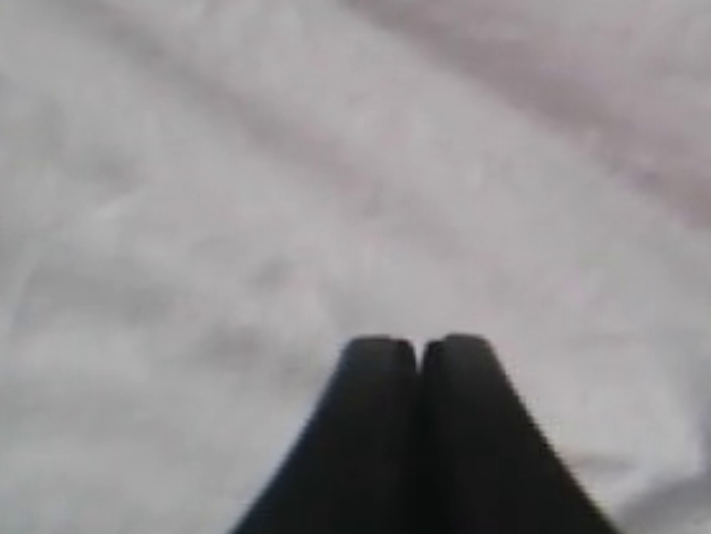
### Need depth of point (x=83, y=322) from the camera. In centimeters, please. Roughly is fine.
30 centimeters

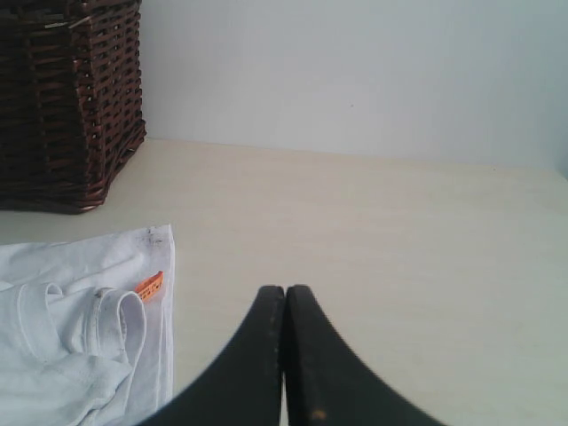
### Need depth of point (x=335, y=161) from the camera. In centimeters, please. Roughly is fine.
66 centimeters

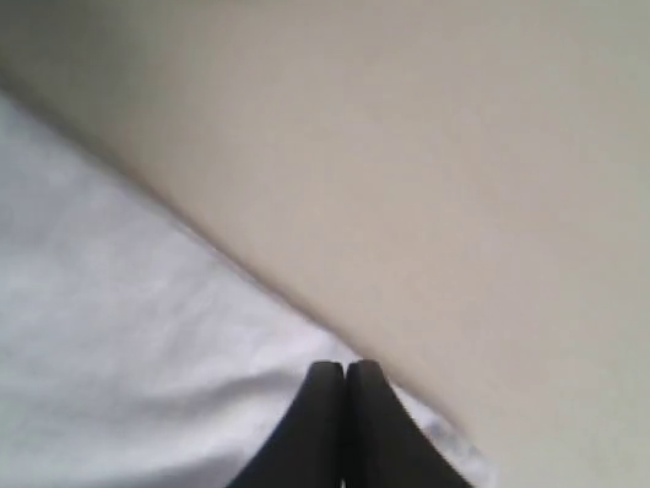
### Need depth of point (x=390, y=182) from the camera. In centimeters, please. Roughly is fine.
18 centimeters

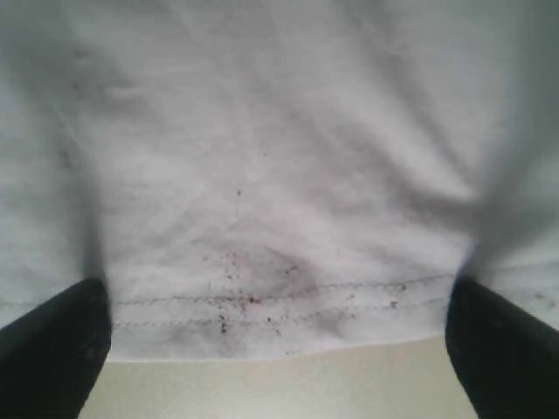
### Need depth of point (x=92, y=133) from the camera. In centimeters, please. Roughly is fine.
10 centimeters

